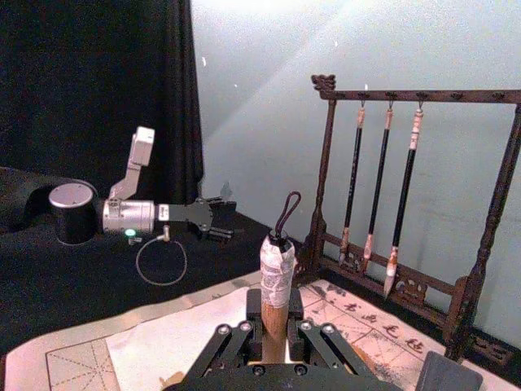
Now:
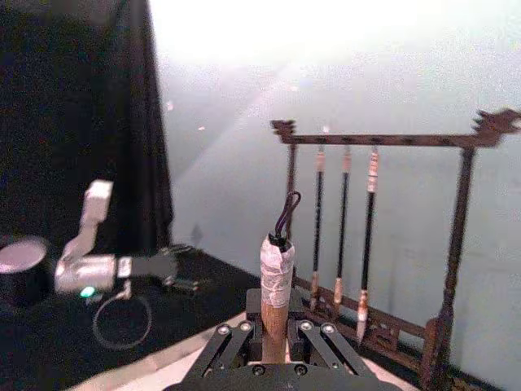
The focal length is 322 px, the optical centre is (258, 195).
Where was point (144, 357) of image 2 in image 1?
[181, 294]
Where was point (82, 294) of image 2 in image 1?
[126, 233]
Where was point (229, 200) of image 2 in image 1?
[263, 157]
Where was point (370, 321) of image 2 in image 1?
[398, 277]
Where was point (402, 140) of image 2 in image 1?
[451, 96]
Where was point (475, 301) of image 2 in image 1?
[509, 266]
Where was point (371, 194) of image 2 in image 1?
[412, 151]
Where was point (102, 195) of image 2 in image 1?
[147, 141]
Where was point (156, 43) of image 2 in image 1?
out of view
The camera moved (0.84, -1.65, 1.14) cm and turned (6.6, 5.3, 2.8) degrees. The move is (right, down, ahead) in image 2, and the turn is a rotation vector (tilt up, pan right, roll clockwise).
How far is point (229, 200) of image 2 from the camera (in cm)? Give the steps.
Same point in image 1: (263, 157)
Lens distortion: small
With the camera's turn undone = (263, 157) rotated by (-6.6, -5.3, -2.8) degrees = (232, 195)
Shift in y = 195 - 200 = -5 px, too small to triangulate
Depth by eye ~ 87.6 cm
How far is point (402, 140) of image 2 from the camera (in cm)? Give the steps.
Same point in image 1: (451, 96)
Lens distortion: small
With the camera's turn undone = (451, 96) rotated by (-6.6, -5.3, -2.8) degrees = (404, 131)
Shift in y = 131 - 140 = -9 px, too small to triangulate
Depth by eye ~ 38.6 cm
